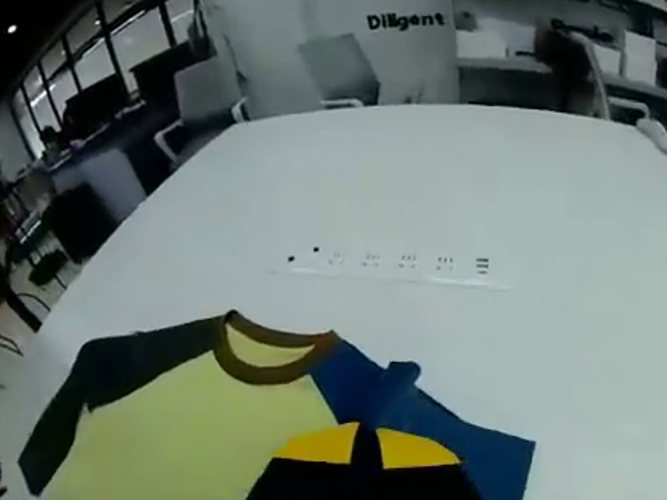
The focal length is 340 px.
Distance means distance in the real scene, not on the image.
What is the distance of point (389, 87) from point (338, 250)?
221.8 centimetres

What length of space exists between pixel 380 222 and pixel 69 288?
23.44 inches

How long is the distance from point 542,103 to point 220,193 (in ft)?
7.293

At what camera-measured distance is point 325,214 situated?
48.6cm

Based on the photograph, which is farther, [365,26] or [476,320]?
[365,26]

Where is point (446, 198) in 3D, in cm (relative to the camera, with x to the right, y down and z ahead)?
(15.9, -7.5, 46.0)

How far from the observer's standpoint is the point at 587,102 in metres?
1.297

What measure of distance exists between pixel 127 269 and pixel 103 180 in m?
1.826

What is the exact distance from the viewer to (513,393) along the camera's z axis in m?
0.234

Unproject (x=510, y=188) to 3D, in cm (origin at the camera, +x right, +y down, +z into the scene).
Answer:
(26.0, -9.5, 44.9)

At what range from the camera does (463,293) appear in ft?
1.075

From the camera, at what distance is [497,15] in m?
1.673

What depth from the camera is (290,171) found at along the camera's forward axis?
625mm

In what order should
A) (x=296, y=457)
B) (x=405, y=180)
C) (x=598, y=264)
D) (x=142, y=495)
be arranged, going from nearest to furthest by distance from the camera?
(x=296, y=457)
(x=142, y=495)
(x=598, y=264)
(x=405, y=180)

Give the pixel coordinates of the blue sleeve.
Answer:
[468,441]

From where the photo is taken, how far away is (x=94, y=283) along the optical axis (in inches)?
19.82

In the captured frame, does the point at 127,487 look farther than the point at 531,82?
No

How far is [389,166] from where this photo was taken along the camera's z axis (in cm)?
56.3
